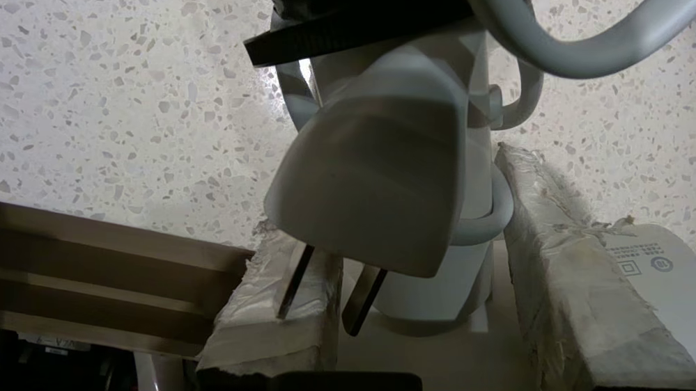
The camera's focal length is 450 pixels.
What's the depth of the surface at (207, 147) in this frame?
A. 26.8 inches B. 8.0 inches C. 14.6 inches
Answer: B.
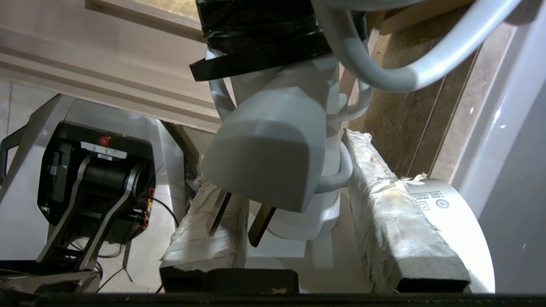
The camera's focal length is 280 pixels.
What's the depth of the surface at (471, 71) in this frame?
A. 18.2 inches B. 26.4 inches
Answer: A.
